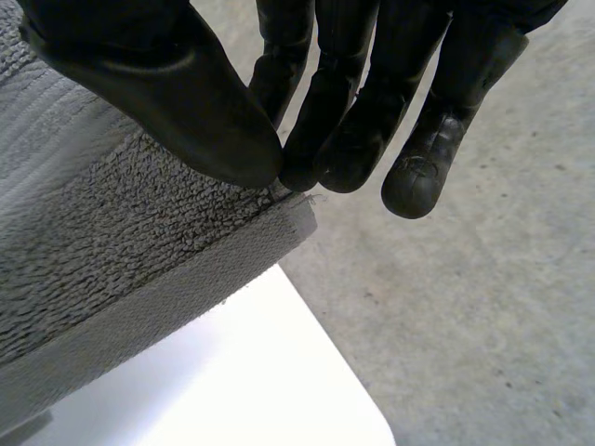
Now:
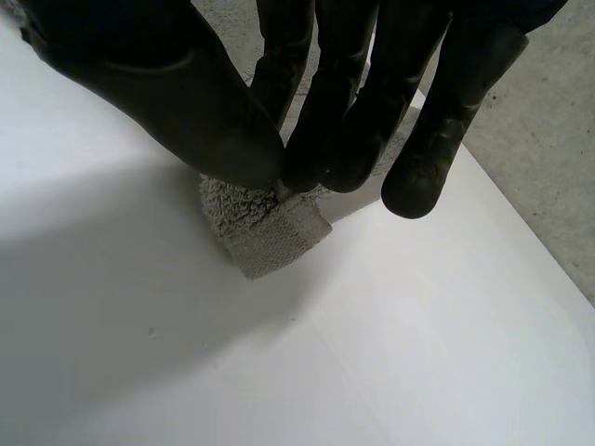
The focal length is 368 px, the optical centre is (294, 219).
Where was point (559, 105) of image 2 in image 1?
[335, 223]
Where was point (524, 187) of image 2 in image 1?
[315, 288]
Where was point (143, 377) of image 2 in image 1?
out of view
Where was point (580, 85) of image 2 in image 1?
[349, 208]
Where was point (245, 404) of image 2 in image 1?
out of view
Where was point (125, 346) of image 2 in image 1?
out of view
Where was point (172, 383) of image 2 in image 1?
out of view
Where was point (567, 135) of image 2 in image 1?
[343, 248]
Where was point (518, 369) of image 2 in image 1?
out of view
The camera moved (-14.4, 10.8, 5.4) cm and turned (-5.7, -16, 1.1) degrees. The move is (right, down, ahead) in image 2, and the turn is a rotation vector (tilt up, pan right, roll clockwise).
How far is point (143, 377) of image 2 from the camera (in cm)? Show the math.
In image 1: out of view, so can't triangulate
Depth by eye ≈ 11.3 cm
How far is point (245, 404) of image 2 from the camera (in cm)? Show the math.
In image 1: out of view, so can't triangulate
Depth by eye ≈ 12.9 cm
